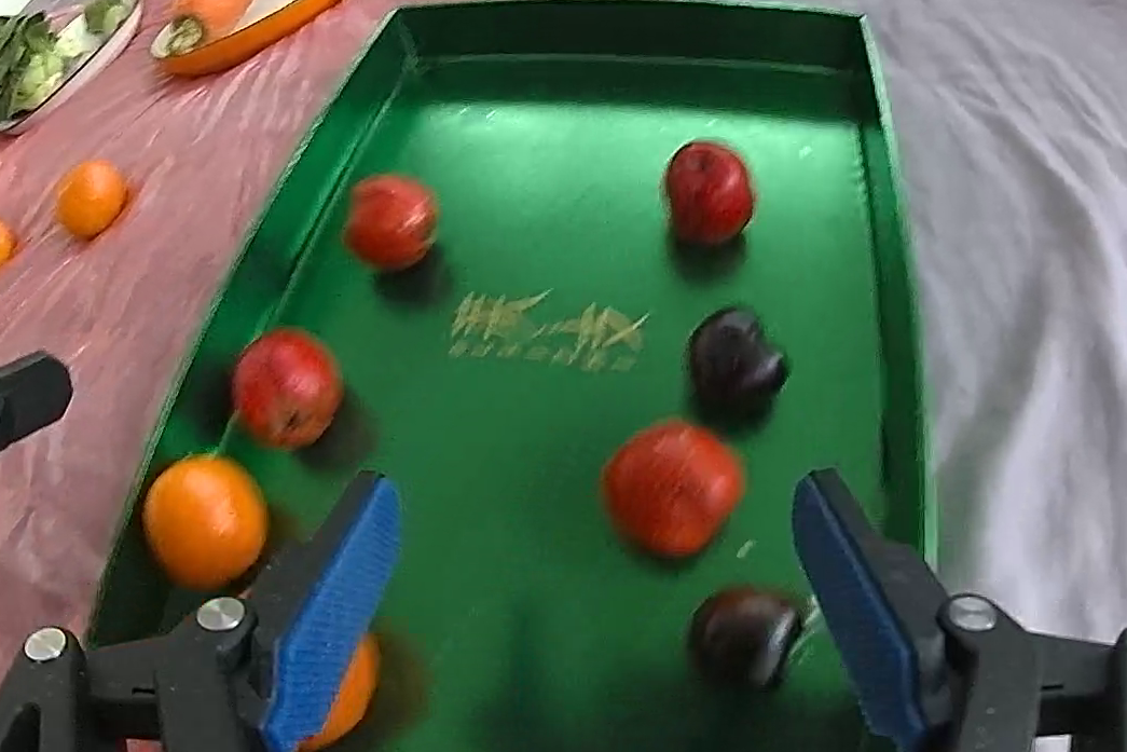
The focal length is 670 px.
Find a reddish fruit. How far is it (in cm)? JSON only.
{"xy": [672, 483], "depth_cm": 15.0}
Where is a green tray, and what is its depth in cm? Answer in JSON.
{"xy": [540, 712], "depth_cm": 14.4}
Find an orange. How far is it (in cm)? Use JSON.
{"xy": [205, 513], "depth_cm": 15.4}
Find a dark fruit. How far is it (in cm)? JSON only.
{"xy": [744, 629], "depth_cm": 13.4}
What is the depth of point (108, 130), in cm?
34.7
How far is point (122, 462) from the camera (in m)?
0.191
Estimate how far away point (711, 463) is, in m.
0.151
